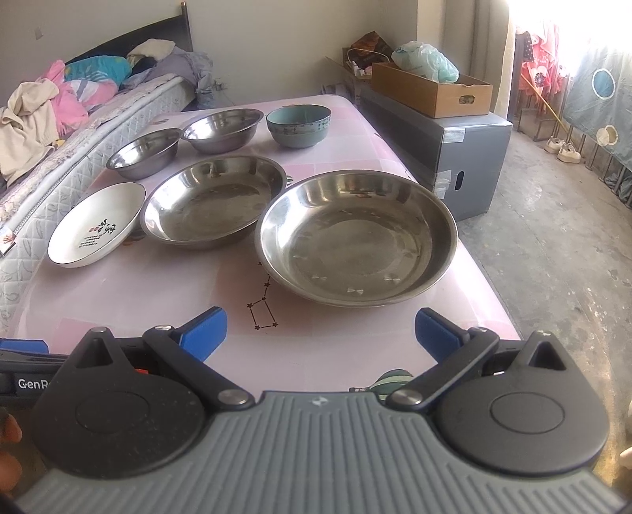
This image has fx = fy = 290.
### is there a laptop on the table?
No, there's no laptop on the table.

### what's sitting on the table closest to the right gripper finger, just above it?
a large shallow metal bowl

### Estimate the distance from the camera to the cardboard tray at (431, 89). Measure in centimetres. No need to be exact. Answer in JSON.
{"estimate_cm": 78}

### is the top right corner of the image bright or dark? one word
Bright

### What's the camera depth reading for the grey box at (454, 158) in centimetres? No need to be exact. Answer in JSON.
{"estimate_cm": 86}

